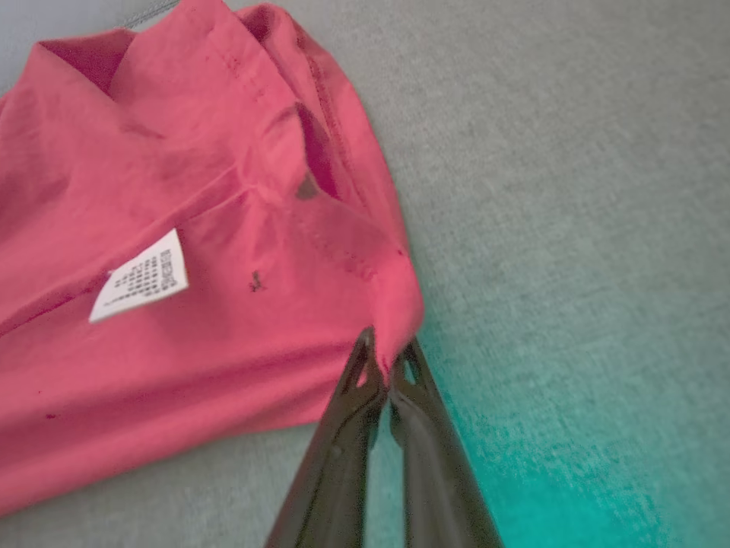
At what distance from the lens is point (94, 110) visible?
0.17 metres

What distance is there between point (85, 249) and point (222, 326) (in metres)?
0.07

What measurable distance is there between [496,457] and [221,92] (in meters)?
0.17

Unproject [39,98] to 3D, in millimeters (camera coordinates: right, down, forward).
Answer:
(-148, -80, 177)

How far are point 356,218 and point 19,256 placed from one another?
5.71 inches

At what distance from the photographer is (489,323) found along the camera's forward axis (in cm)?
10.6

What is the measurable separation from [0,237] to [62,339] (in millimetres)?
71

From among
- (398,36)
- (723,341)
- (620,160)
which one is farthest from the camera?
(398,36)

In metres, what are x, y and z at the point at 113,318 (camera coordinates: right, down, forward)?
(-0.087, 0.015, 0.131)

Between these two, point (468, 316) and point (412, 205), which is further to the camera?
point (412, 205)

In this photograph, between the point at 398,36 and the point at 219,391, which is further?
the point at 398,36

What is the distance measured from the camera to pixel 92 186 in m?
0.16

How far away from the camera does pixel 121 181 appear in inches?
5.99

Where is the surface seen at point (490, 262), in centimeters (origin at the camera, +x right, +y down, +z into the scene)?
(3.8, -0.3, 11.4)

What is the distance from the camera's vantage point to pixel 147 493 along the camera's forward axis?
4.26 inches

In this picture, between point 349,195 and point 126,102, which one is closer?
point 349,195

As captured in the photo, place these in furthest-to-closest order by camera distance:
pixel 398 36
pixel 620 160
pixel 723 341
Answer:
pixel 398 36, pixel 620 160, pixel 723 341

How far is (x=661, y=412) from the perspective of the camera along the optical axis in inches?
3.43

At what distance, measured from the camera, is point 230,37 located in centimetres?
17.2

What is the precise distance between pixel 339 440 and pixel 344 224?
0.205ft

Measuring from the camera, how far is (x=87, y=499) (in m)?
0.11

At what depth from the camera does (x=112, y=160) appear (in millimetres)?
157

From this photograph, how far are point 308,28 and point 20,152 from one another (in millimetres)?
146
